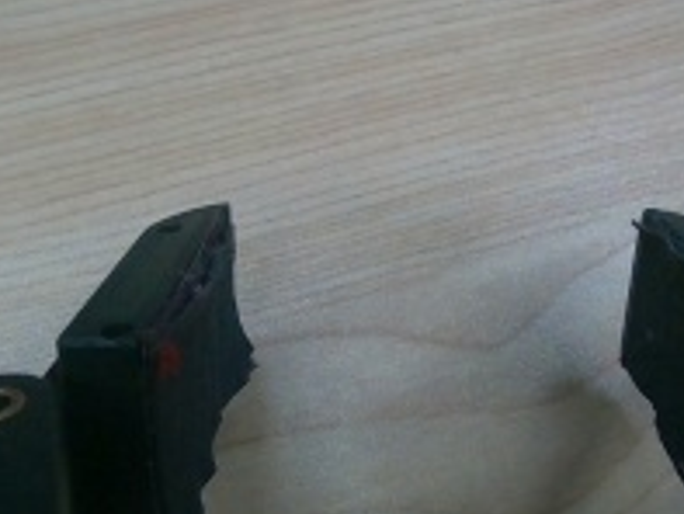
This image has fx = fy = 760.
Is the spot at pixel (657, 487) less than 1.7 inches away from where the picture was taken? nope
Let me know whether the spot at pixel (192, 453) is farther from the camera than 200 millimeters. nope
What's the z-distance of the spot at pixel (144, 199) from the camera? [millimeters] about 128 millimeters
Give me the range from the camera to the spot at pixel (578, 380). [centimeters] about 11.1 centimeters
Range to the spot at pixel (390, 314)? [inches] about 4.6 inches
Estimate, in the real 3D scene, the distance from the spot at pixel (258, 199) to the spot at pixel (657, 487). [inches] about 3.0 inches
